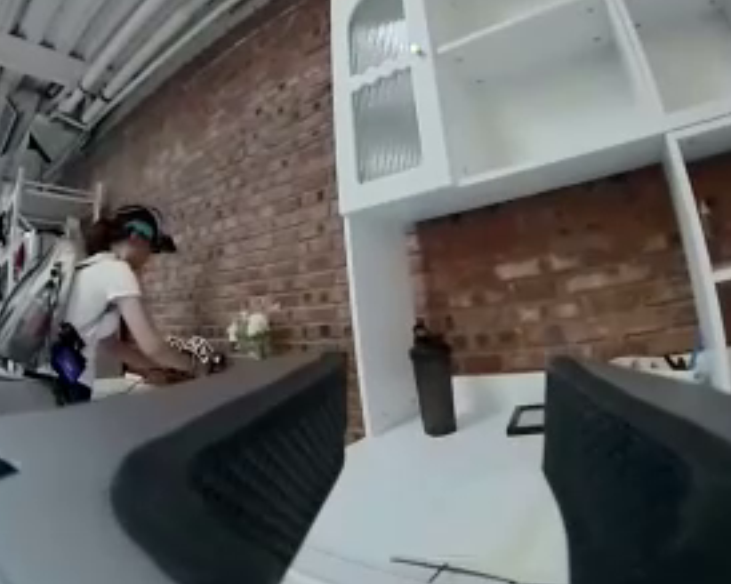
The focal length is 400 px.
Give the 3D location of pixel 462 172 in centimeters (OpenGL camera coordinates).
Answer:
(19.9, 24.2, -78.4)

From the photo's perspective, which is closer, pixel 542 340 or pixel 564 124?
pixel 564 124

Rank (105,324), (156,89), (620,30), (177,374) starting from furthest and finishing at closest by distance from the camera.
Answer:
1. (156,89)
2. (177,374)
3. (105,324)
4. (620,30)

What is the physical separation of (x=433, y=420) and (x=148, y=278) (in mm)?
2013

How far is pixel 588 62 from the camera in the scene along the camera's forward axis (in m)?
0.75

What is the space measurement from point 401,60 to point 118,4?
2392 millimetres

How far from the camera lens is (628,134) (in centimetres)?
54.5

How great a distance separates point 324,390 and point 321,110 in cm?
148.2

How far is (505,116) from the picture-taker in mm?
898

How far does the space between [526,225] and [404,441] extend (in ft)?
1.91

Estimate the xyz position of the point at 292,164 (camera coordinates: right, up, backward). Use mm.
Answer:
(-294, 480, -1505)

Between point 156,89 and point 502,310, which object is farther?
point 156,89

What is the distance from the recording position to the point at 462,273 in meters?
1.08

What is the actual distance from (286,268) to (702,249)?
1.31m

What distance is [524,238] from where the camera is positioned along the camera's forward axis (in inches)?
38.06

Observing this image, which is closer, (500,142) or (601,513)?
(601,513)

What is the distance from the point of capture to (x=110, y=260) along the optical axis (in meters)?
1.36

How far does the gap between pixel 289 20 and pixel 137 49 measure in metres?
1.34

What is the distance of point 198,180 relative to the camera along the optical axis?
76.52 inches

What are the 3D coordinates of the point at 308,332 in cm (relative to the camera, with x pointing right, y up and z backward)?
(-20.0, -14.2, -147.1)

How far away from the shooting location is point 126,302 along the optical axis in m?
1.33

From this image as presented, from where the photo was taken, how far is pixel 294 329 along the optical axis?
1.51m

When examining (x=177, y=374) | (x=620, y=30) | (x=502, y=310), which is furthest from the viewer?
(x=177, y=374)
